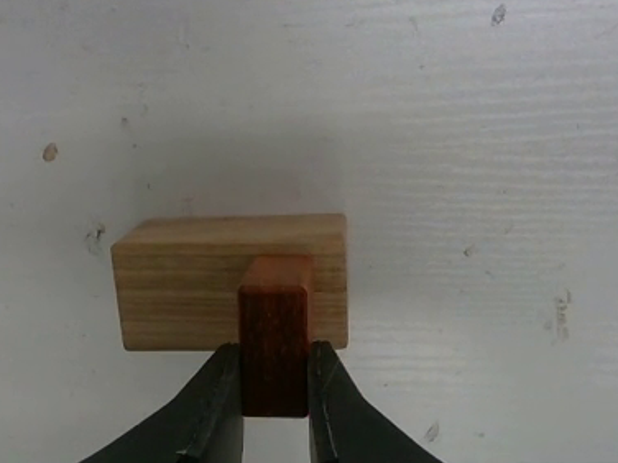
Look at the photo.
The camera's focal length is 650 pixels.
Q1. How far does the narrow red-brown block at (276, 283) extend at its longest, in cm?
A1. 3.7 centimeters

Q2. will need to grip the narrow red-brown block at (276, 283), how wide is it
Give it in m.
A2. 0.015 meters

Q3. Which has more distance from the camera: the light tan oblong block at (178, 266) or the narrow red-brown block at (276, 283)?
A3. The light tan oblong block

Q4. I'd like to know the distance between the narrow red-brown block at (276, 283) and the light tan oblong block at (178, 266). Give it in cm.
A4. 3.8 centimeters

